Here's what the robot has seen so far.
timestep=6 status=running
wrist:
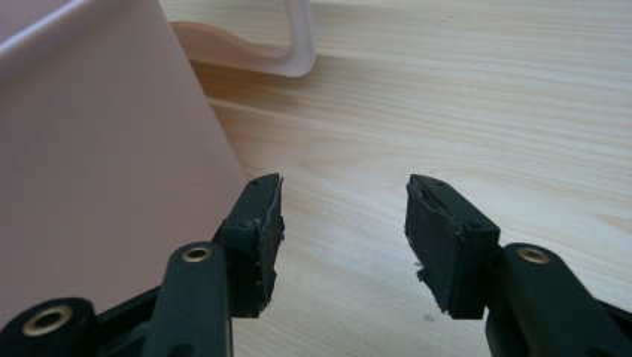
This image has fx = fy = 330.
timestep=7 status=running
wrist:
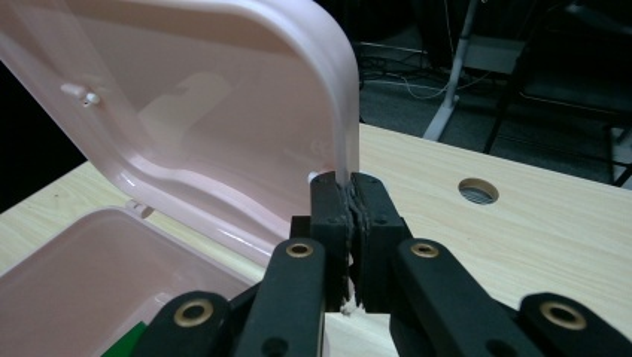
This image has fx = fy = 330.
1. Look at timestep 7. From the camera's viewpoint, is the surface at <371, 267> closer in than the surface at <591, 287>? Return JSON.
{"estimate": true}
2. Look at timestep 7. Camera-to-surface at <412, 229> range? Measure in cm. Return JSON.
{"estimate_cm": 38.1}
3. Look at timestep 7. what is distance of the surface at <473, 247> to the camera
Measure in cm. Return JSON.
{"estimate_cm": 35.9}
